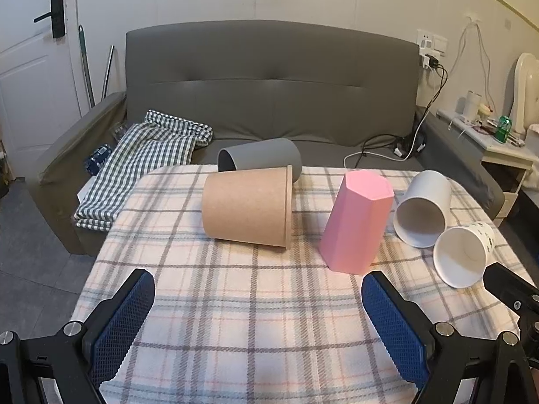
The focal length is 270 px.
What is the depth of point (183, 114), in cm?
95.4
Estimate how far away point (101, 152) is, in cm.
77.8
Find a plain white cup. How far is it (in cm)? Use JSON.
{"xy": [421, 215], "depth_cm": 32.8}
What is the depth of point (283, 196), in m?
0.248
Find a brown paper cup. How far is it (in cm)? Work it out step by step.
Location: (244, 205)
Edges: (201, 205), (291, 206)
Size in pixels = √((291 - 201)² + (206 - 205)²) = 90 px
True size ≈ 8.7 cm
Depth = focal length · true size / size in pixels = 270 · 8.7 / 90 = 26.1 cm
